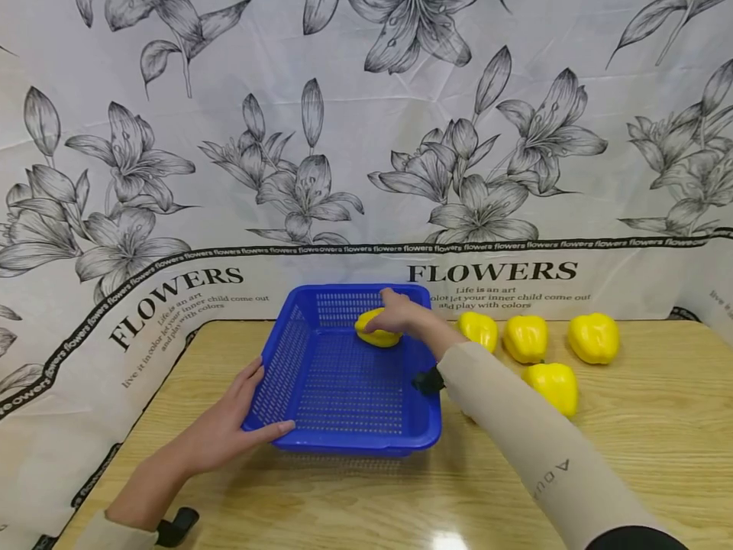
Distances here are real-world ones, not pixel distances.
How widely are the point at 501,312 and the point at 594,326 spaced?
0.525ft

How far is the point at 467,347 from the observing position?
16.46 inches

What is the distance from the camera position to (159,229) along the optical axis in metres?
0.634

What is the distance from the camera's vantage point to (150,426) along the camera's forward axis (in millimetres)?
591

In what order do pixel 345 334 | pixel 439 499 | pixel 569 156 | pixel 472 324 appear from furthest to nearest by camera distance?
1. pixel 345 334
2. pixel 472 324
3. pixel 569 156
4. pixel 439 499

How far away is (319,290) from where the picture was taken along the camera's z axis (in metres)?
0.723

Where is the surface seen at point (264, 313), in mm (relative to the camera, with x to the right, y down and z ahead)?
(-218, 92, 781)

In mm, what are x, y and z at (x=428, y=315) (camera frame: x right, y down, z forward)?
(78, 57, 473)

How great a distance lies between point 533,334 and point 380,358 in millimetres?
265

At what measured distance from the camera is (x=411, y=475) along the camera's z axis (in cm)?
50.2

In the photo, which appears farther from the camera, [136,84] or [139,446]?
[139,446]

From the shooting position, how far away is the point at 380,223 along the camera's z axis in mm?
633

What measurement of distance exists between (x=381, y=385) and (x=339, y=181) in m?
0.382

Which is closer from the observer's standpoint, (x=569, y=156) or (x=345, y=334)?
(x=569, y=156)

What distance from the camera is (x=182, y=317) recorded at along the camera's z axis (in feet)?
2.428

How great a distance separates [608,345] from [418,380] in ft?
1.165

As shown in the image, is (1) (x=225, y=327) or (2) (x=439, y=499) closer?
(2) (x=439, y=499)

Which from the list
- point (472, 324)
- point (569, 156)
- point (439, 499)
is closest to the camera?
point (439, 499)

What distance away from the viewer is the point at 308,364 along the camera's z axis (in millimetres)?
675

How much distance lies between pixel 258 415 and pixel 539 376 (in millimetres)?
412

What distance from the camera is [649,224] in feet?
1.965

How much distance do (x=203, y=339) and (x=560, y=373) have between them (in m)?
0.665

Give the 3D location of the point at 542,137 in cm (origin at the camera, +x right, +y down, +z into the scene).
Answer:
(25.4, -22.0, 53.7)
